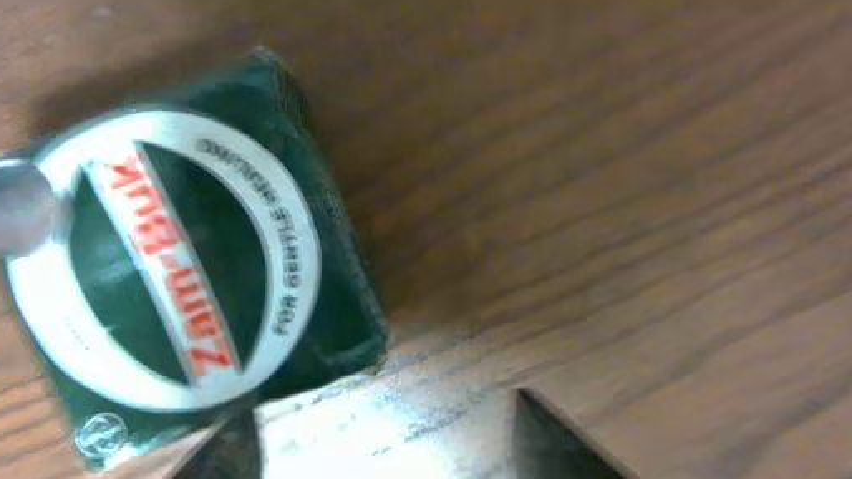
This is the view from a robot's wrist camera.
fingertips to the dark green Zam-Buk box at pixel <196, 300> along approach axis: 14 mm
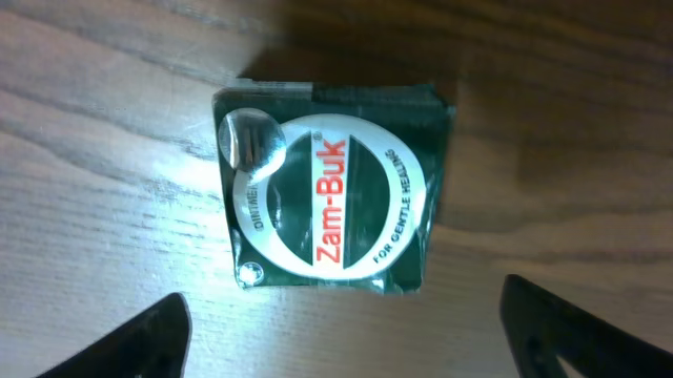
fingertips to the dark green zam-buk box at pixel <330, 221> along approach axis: 14 mm
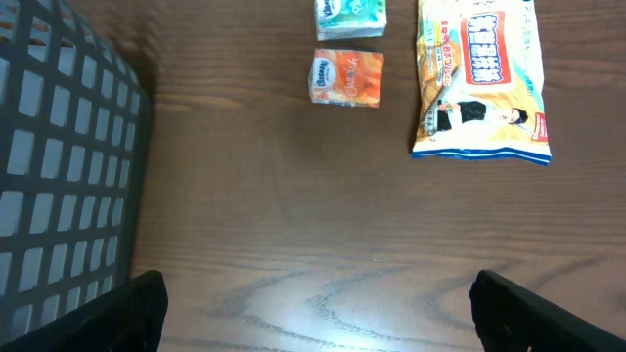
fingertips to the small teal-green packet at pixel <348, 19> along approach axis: 301 mm
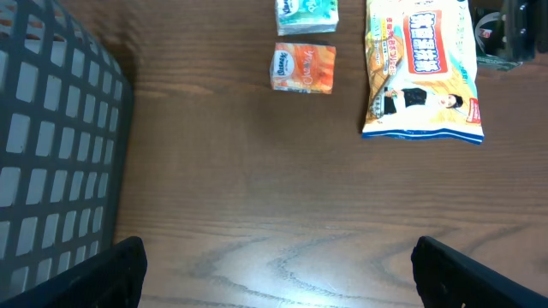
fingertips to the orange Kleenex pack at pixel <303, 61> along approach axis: 269 mm
